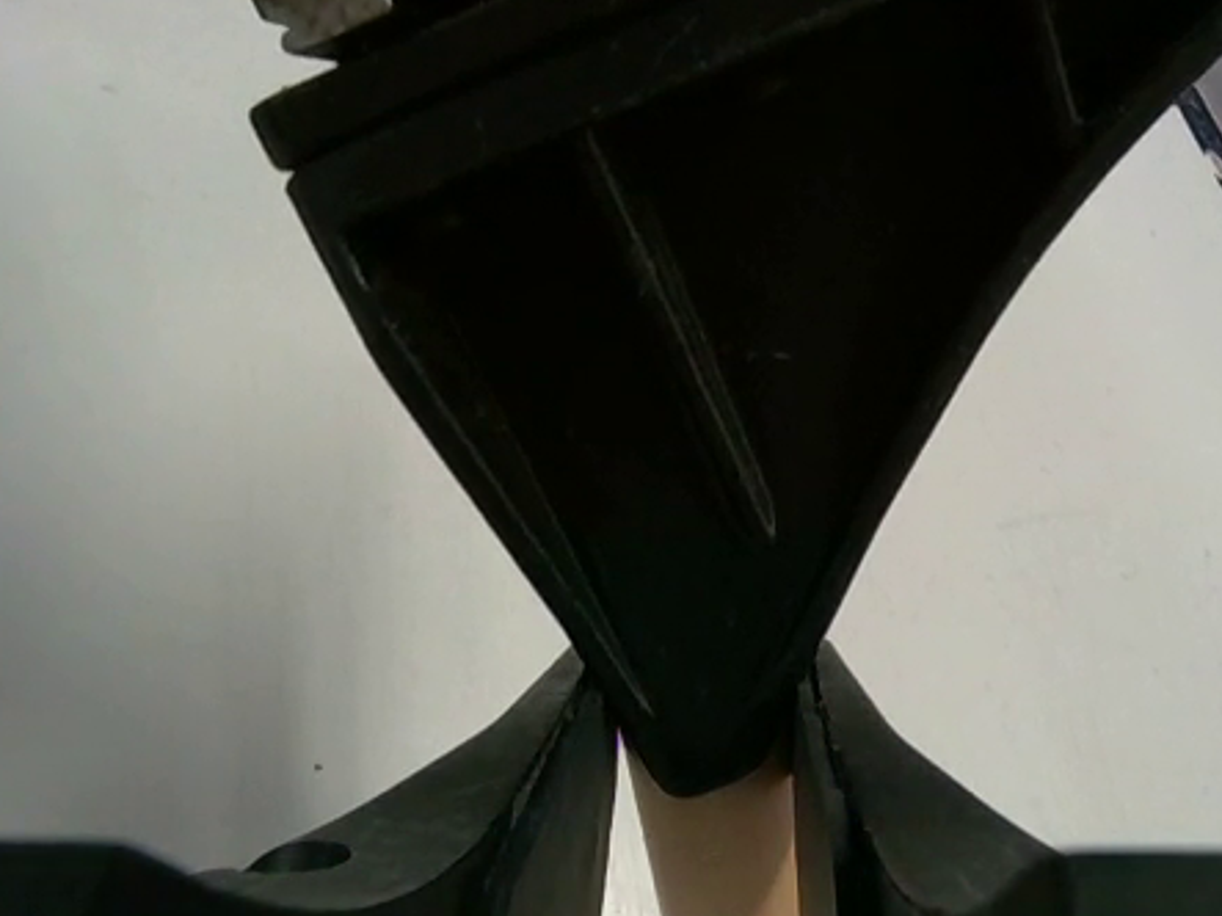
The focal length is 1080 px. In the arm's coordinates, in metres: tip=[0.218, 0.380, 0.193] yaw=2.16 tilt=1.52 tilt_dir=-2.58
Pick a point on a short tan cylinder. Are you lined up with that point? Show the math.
Short tan cylinder: at (718, 845)
Spot straight below the gripper: (708, 663)
Offset right in the picture ≈ 0.005 m
Offset up in the picture ≈ -0.023 m
Picture right, in the arm's axes = (cos(yaw), sin(yaw)) = (cos(2.16), sin(2.16)) = (-0.556, 0.831)
Picture up, in the arm's axes = (-sin(yaw), cos(yaw)) = (-0.831, -0.556)
Move = offset right · picture right + offset up · picture up = 0.005 · (-0.556, 0.831) + (-0.023) · (-0.831, -0.556) = (0.016, 0.017) m
Target = tip + move = (0.218, 0.380) + (0.016, 0.017) = (0.234, 0.397) m
Length of the move = √(0.016² + 0.017²) = 0.023 m
Lined up (within 0.02 m)? 0.023 ≥ 0.02, so no
